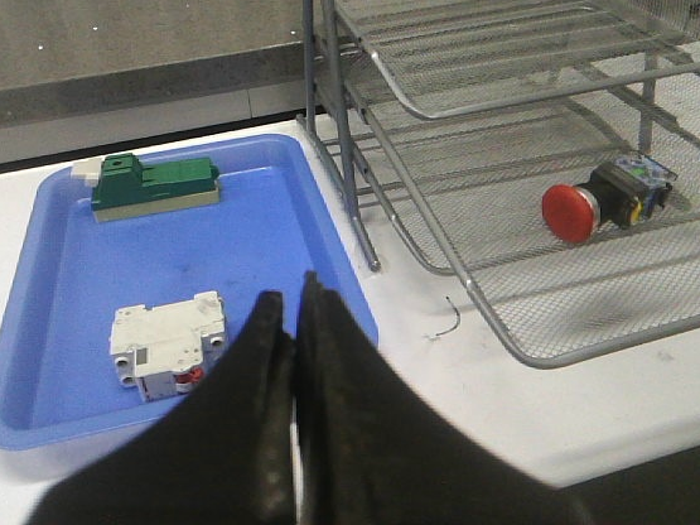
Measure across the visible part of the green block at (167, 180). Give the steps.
Actual span ≈ 11.6 cm
Opposite edges: (93, 189), (217, 175)
Span in the image = √((217 - 93)² + (189 - 175)²) = 125 px
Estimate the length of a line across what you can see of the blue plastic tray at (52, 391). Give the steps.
Actual span ≈ 25.9 cm
Opposite edges: (4, 319), (339, 241)
Span in the image = √((339 - 4)² + (319 - 241)²) = 344 px
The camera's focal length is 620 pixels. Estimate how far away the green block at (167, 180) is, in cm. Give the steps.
Depth = focal length × actual span / span in the image = 620 × 11.6 / 125 = 57.5 cm
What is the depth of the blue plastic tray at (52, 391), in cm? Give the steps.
Depth = focal length × actual span / span in the image = 620 × 25.9 / 344 = 46.7 cm
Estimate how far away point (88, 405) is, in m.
0.421
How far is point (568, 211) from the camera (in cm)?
38.3
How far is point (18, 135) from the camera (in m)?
0.684
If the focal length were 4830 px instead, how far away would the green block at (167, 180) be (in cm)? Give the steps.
Depth = focal length × actual span / span in the image = 4830 × 11.6 / 125 = 448.2 cm
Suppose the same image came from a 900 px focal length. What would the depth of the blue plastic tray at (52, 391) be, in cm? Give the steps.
Depth = focal length × actual span / span in the image = 900 × 25.9 / 344 = 67.8 cm
